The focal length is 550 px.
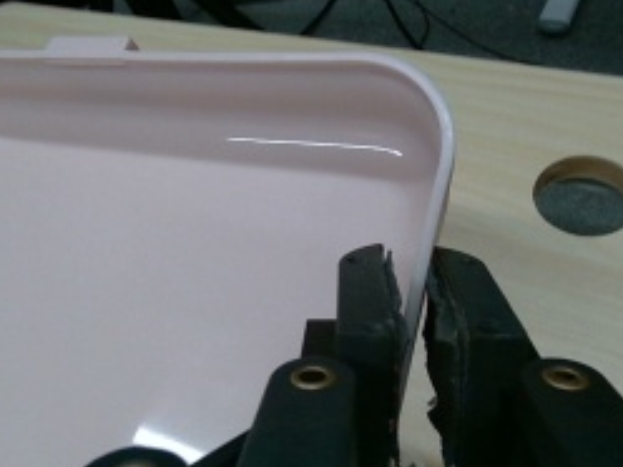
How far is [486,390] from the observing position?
7.2 cm

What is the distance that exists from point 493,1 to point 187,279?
1.375 m

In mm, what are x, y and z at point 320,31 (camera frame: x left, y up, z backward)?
(-27, 522, -1436)

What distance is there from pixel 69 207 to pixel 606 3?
136.7 centimetres

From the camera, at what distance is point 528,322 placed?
229 mm

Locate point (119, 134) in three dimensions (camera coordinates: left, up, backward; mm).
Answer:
(70, 36, -208)

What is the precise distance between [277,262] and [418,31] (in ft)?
4.252

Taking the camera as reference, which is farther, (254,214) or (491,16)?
(491,16)

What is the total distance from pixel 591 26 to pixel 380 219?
4.192 feet

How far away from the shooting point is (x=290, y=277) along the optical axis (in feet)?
0.553

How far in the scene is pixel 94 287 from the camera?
18.9 centimetres

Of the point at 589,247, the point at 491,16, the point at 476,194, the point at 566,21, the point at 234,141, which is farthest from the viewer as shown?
the point at 491,16

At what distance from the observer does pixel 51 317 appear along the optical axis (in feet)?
0.617

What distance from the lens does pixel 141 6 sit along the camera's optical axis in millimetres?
1475

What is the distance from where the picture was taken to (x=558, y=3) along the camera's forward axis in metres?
1.207

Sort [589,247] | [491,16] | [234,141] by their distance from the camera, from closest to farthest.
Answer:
[234,141], [589,247], [491,16]

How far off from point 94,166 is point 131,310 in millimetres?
63

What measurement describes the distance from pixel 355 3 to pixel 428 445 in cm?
144.0

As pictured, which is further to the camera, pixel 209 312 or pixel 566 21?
pixel 566 21

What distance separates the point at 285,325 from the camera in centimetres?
16.3

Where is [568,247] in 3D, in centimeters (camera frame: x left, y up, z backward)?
(-12.0, -0.6, -24.4)

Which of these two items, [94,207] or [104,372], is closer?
[104,372]

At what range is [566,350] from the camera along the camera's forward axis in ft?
0.716
